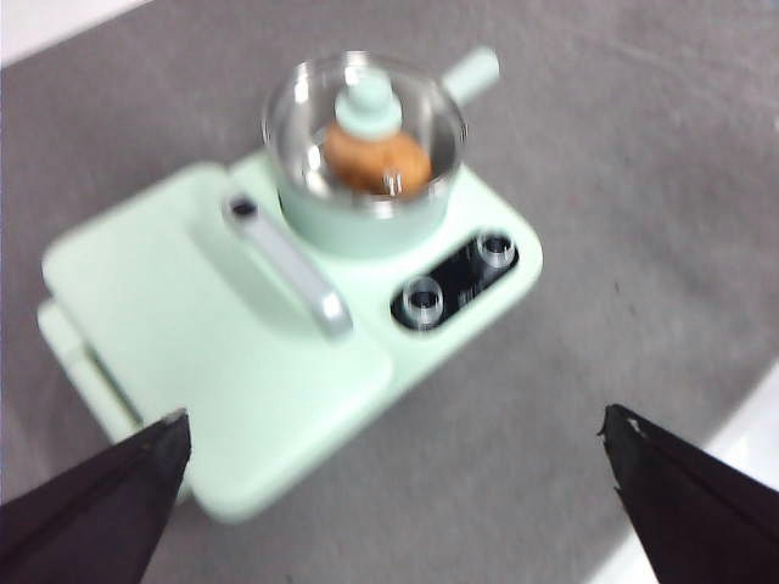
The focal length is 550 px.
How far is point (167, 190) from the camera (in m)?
0.456
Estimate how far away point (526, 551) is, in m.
0.446
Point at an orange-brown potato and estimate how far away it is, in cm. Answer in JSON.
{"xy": [358, 161], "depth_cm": 42.5}
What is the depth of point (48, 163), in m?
0.561
